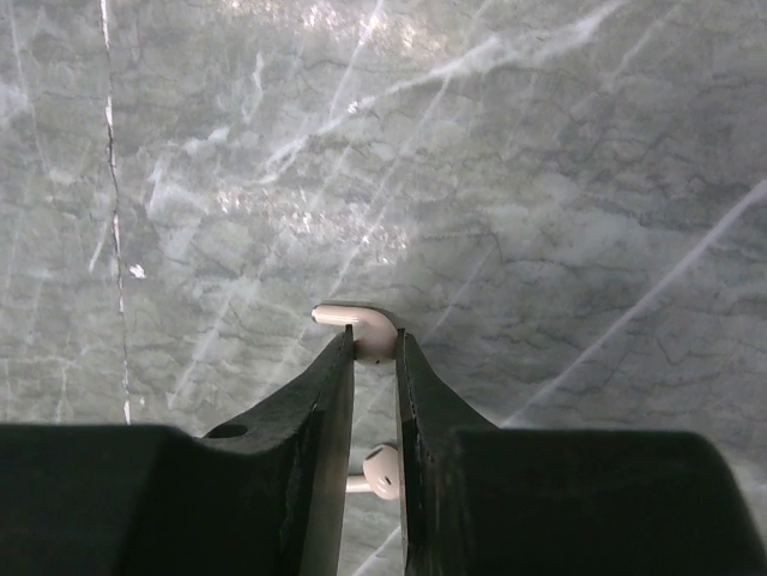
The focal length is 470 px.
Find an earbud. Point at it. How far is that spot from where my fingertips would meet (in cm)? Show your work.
Where the fingertips would meet: pixel (375, 344), depth ~ 14.9 cm
Earbud: pixel (379, 480), depth ~ 16.6 cm
Forward = object depth - fingertip depth = 16.6 - 14.9 = 1.7 cm
Right of the fingertips ~ 0.1 cm
Down from the fingertips ~ 5.1 cm
Distance = sqrt(forward**2 + right**2 + down**2) = sqrt(1.7**2 + 0.1**2 + 5.1**2) = 5.4 cm
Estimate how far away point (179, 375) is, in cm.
19.0
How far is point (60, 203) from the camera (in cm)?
17.4
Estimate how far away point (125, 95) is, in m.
0.151
